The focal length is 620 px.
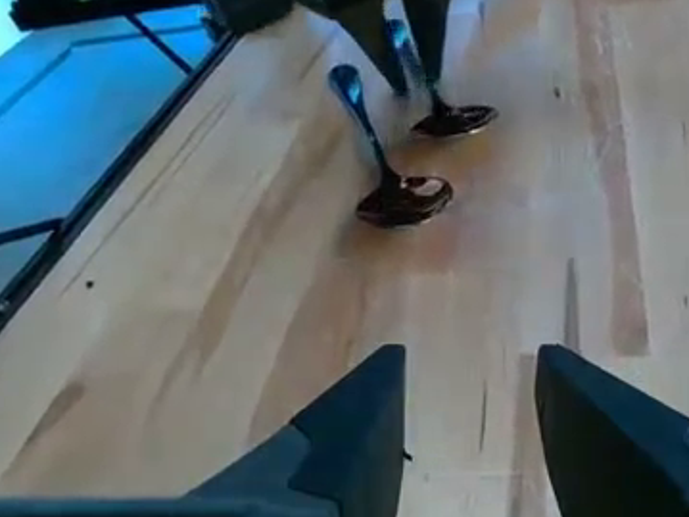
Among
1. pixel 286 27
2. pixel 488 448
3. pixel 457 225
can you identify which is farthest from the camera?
pixel 286 27

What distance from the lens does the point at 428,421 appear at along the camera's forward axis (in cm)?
19.4

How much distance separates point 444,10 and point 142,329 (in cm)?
21.7

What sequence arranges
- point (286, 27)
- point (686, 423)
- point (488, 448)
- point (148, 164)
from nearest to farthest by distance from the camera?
point (686, 423) → point (488, 448) → point (148, 164) → point (286, 27)

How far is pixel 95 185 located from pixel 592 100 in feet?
0.90

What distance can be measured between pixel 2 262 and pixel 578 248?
0.26 m

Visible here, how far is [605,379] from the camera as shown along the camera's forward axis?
3.35 inches

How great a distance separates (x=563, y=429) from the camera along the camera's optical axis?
0.09 m

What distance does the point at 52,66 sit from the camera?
2.70 metres

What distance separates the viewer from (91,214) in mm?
343

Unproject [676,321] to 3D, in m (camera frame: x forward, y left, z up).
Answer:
(0.194, -0.110, -0.021)

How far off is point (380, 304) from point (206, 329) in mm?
71

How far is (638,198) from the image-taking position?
9.55 inches

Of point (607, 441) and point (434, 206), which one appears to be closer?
point (607, 441)

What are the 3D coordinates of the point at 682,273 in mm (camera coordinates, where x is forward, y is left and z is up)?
(208, -120, -5)

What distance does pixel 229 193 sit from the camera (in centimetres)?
32.6

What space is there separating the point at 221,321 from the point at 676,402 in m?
0.17

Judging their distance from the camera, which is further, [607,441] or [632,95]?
[632,95]

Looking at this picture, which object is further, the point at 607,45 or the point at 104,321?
the point at 607,45

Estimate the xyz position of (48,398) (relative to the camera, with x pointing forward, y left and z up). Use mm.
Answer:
(248, 111, -53)

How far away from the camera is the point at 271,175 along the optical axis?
32.9cm

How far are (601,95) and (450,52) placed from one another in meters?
0.11

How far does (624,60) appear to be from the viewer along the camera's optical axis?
325 mm
